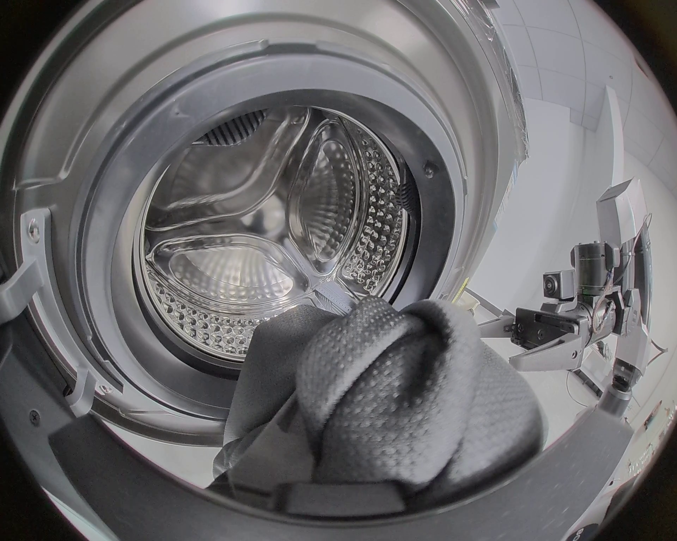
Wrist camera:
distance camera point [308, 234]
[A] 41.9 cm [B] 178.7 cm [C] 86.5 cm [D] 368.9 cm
A

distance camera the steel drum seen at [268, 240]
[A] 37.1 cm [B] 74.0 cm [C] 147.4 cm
A

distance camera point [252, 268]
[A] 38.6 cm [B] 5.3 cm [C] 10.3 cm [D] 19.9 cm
A

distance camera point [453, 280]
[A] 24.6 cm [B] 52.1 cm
A

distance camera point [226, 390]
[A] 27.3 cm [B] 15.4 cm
B

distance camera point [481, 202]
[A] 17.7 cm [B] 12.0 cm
A

